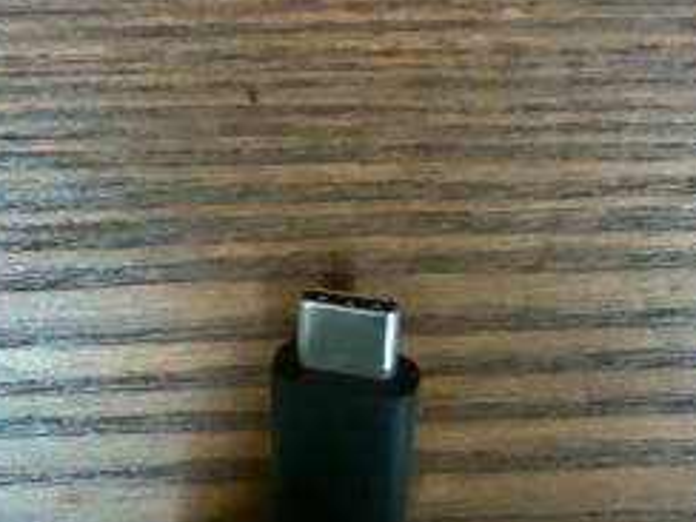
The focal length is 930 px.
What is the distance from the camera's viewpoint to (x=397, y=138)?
0.237ft

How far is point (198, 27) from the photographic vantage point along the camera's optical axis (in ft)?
0.221

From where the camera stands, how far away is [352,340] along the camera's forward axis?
3.06 inches

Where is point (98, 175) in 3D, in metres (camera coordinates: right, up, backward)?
(-0.020, 0.007, -0.073)

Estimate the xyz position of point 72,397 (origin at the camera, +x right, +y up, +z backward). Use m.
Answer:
(-0.025, -0.013, -0.084)

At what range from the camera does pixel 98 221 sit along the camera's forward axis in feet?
0.247

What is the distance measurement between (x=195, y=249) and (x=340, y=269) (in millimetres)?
12

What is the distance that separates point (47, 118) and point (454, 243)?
0.034 meters

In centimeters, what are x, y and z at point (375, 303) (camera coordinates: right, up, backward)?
(0.2, -0.4, -7.7)

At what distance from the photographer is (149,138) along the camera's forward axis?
72 millimetres

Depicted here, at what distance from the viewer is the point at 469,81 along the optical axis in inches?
2.75

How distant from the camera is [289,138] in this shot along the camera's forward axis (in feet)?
0.236

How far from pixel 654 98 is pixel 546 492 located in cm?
4.0

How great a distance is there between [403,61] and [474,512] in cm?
4.6

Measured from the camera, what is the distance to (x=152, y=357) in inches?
3.23

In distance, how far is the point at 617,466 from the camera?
89 mm
